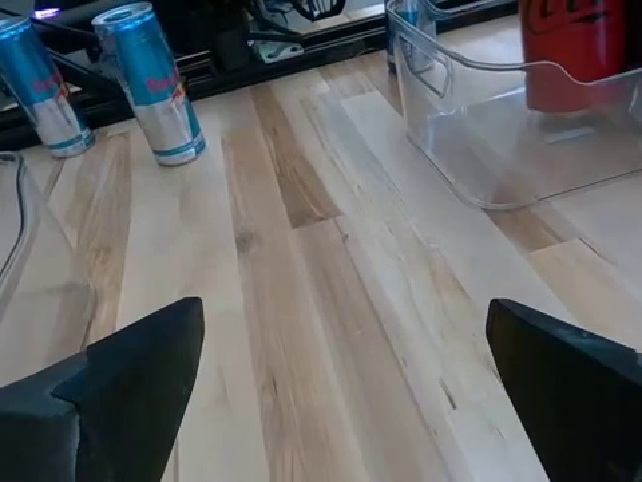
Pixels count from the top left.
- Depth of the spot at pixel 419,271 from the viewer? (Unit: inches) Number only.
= 10.9
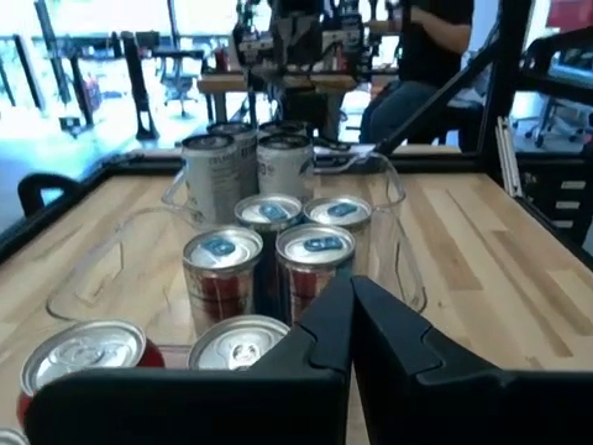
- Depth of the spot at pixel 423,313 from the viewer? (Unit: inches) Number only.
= 15.1
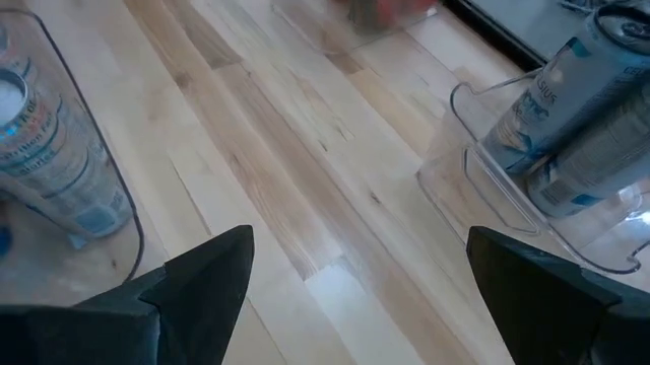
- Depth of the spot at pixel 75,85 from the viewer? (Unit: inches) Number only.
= 13.8
